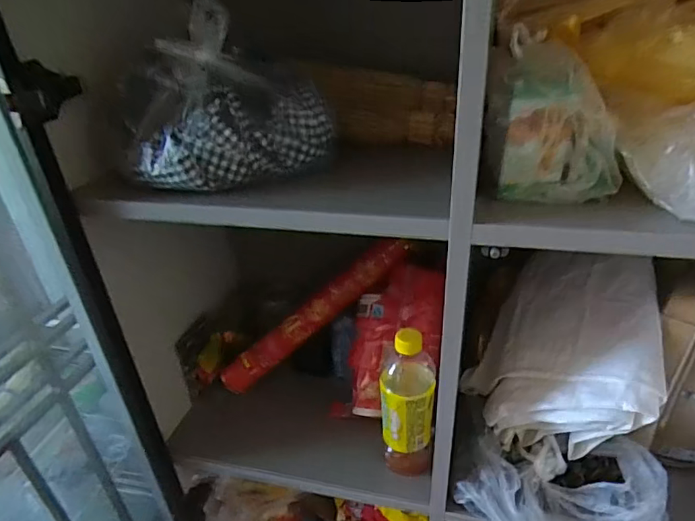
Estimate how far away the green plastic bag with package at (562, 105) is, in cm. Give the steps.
Opposite edges: (522, 27), (522, 201)
Physical size: about 13.9 cm
Size in the image = 201 - 27 = 174 px
Focal length: about 500 px
Depth = focal length * physical size / size in the image = 500 * 13.9 / 174 = 39.9 cm
